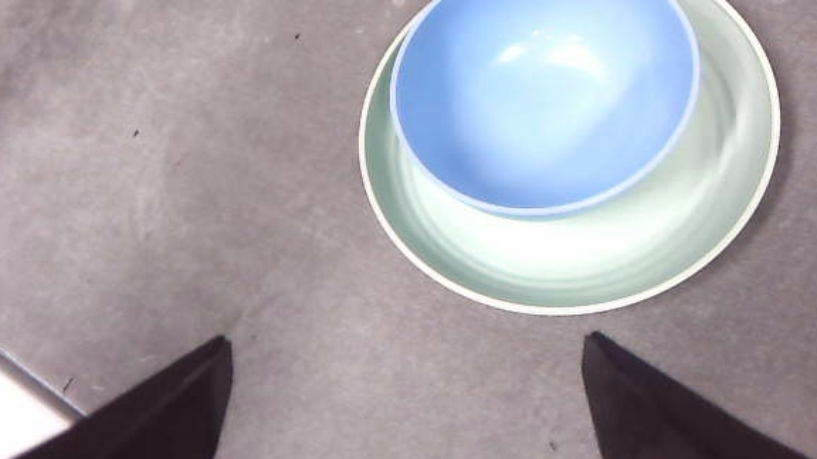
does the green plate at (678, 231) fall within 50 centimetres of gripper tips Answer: yes
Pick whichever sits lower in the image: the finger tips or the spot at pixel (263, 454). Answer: In the image, the spot at pixel (263, 454) appears lower than the finger tips.
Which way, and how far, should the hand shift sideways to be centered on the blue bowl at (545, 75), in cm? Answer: Close to 7.8 centimetres to the right.
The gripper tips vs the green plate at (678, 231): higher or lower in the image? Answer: In the image, the gripper tips appear lower than the green plate at (678, 231).
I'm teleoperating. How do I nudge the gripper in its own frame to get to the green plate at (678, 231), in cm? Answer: Move the gripper 12.7 centimetres to the right, 5.0 centimetres down and 17.1 centimetres forward.
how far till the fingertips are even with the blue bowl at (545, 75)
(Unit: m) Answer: Estimated 0.258 metres.
